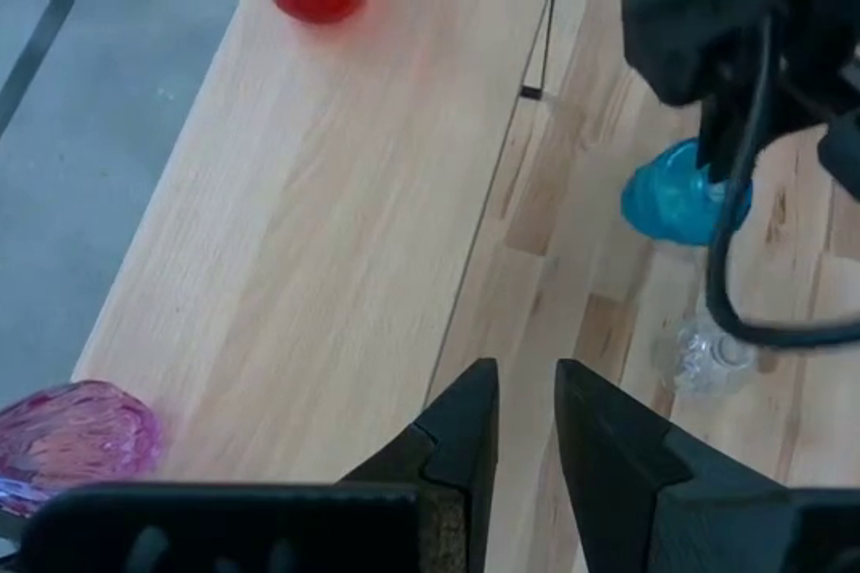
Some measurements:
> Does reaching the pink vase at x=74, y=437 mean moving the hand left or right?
left
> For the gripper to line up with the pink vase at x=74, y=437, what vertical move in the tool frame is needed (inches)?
down 3.3 inches
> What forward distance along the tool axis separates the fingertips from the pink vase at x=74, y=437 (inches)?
~3.8 inches
